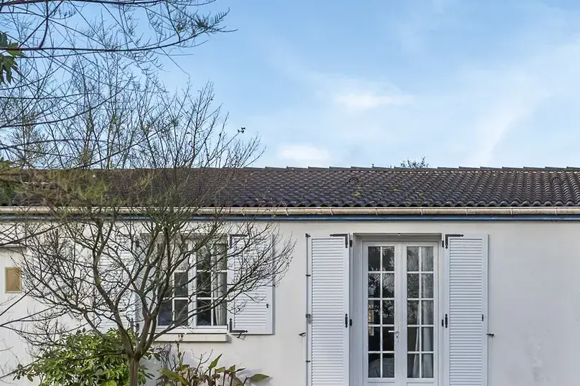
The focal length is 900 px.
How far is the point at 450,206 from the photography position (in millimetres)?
12963

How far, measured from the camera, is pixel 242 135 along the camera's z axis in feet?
37.3

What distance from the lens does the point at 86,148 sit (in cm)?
323

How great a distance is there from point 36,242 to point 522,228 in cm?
819

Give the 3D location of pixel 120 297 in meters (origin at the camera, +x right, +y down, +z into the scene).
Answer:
(-1.66, 1.06, 9.34)

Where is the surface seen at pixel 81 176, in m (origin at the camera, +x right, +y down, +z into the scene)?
(-0.79, -0.06, 3.67)

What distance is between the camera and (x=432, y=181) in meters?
15.4

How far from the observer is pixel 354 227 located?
43.0ft

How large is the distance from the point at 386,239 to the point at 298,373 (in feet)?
7.65

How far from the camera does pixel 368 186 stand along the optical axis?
14.7 m

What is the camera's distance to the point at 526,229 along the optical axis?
12.8 m

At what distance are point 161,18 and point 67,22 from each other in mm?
259

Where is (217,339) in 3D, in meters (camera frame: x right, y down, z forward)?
(-1.03, 2.13, 13.29)

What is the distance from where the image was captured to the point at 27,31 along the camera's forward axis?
270 cm

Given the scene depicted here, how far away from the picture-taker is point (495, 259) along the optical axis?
42.0 feet
